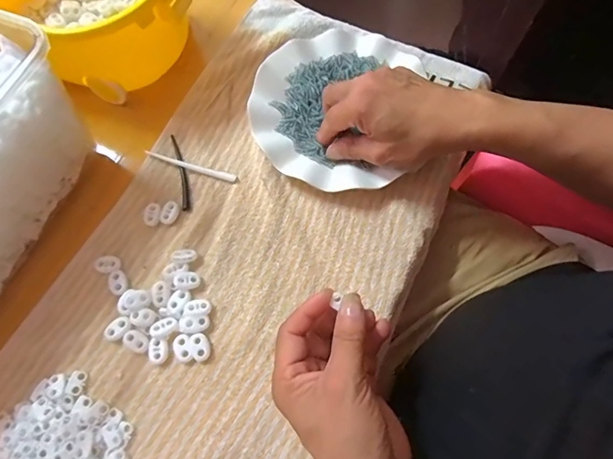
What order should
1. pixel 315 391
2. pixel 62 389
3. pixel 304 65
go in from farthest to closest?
pixel 304 65, pixel 62 389, pixel 315 391

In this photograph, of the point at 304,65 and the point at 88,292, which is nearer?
the point at 88,292

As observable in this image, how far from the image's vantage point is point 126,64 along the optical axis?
39.0 centimetres

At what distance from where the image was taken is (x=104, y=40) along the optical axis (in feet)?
1.175

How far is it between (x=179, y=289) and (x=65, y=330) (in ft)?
0.317

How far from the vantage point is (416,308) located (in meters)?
0.460

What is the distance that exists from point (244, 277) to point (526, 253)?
27.8 cm

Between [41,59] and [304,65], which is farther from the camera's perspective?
[304,65]

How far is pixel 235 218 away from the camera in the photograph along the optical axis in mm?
391

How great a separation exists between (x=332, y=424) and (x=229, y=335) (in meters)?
0.128

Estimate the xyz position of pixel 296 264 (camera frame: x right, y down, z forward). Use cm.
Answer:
(-0.9, 3.1, 37.5)

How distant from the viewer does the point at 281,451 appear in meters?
0.326

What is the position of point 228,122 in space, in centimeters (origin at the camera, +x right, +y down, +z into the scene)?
(-8.1, -11.0, 42.8)

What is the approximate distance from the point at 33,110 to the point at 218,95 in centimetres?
17.6

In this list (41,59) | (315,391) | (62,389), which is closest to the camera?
(315,391)

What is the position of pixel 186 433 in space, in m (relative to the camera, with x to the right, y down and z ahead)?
(-0.093, 0.158, 0.330)

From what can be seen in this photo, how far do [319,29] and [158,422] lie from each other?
1.372ft

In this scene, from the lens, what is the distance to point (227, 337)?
0.355 meters

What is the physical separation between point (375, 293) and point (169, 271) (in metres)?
0.180

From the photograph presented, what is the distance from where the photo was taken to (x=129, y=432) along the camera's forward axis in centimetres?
32.9

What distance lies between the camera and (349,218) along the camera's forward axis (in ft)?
1.272

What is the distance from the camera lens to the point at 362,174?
38.4 centimetres
